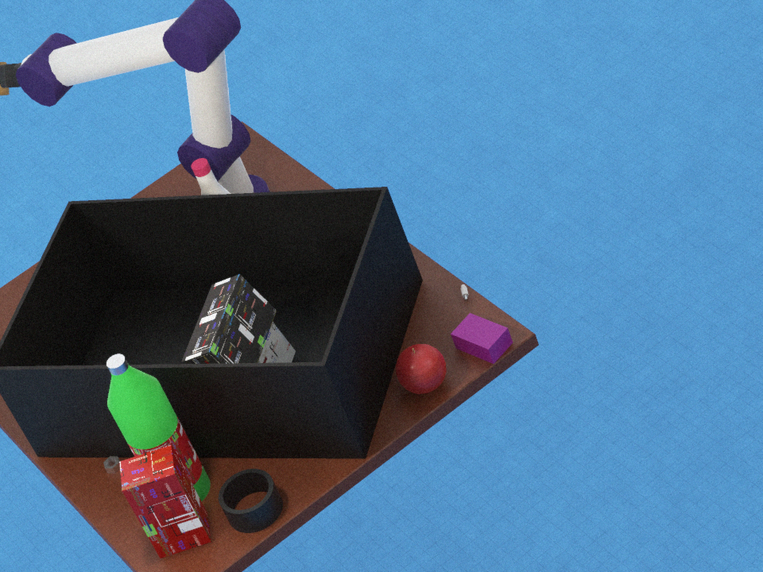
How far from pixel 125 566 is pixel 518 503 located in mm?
853

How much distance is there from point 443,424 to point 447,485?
17.3 centimetres

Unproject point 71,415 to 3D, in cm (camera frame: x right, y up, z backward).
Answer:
(-51.1, -21.2, -351.8)

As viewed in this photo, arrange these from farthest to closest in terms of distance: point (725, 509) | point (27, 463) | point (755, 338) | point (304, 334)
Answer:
point (27, 463), point (755, 338), point (725, 509), point (304, 334)

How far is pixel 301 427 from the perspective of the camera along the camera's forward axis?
3389 millimetres

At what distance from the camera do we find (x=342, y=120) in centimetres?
539.7

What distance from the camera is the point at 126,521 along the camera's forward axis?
3.461 m

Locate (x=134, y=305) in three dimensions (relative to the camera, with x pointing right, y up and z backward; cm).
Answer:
(-44.3, -3.5, -383.8)

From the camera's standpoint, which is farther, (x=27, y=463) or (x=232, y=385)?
(x=27, y=463)

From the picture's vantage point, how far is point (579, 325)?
4637 mm

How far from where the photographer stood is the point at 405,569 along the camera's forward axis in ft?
14.061

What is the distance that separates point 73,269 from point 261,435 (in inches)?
21.18

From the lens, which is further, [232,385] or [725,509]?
[725,509]

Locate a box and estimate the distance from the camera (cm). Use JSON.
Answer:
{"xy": [164, 501], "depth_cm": 329.9}

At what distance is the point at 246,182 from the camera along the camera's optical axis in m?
3.894

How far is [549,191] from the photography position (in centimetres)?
498.0

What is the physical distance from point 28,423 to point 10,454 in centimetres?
133.2

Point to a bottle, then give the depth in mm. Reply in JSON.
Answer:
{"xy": [150, 419], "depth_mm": 3302}

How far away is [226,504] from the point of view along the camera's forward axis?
3.356m
